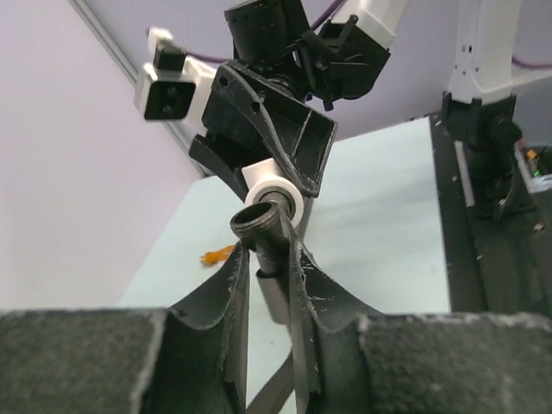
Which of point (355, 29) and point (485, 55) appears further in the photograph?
point (485, 55)

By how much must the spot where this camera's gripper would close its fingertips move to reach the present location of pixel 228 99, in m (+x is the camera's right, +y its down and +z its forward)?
(-0.037, -0.102, 0.110)

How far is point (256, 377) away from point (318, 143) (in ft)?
1.181

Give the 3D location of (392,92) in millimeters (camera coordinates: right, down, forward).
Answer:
(266, -275, 789)

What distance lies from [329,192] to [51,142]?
1.951 feet

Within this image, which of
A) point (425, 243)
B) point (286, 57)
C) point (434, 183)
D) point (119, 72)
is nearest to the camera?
point (286, 57)

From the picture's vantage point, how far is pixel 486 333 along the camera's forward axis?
0.107ft

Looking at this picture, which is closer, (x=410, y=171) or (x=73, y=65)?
(x=410, y=171)

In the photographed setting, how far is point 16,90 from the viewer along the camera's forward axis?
0.663 m

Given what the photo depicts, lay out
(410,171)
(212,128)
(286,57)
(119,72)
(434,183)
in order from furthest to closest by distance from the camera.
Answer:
(119,72)
(410,171)
(434,183)
(286,57)
(212,128)

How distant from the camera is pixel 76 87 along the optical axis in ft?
2.540

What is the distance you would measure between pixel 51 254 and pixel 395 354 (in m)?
0.793

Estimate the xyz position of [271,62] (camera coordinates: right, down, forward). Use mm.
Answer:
(-7, -136, 311)

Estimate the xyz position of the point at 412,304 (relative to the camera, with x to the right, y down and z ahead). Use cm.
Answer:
(17.6, 12.5, 44.3)

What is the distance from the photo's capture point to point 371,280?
500 millimetres

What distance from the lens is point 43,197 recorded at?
0.672 m

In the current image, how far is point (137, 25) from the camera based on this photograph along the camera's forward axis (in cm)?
82.6

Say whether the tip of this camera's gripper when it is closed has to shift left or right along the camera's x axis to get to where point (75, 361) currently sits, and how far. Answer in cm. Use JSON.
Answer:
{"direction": "left", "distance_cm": 1.7}

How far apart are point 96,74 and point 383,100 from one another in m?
0.707

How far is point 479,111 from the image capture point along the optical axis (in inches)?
16.96

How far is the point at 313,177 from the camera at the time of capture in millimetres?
234

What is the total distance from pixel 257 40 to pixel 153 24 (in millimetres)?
661

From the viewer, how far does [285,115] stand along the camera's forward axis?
0.864 feet

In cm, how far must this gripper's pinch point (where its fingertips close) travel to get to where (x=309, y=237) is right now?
48.7

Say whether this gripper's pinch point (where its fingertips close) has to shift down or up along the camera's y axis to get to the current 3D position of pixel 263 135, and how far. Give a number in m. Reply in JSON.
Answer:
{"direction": "up", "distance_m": 0.071}

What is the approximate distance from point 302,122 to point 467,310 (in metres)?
0.316

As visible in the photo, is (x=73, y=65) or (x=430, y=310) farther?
(x=73, y=65)
